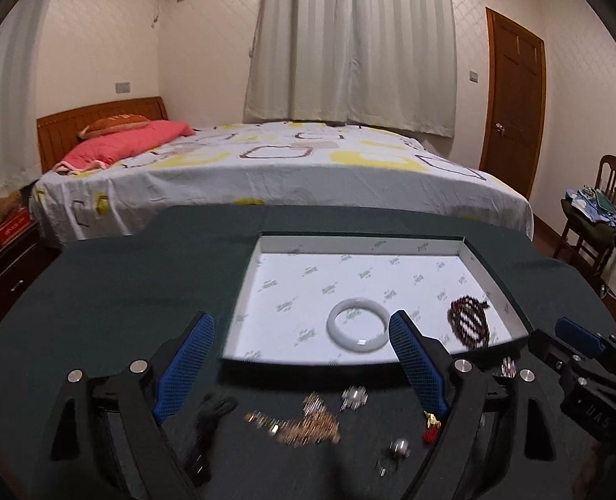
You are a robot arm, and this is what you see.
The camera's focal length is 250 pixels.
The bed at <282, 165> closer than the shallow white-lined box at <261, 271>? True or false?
False

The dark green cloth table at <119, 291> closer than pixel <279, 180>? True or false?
True

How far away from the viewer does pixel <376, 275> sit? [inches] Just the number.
12.9

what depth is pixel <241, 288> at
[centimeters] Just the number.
26.4

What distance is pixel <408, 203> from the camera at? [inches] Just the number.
22.4

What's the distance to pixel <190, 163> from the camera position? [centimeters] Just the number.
64.6

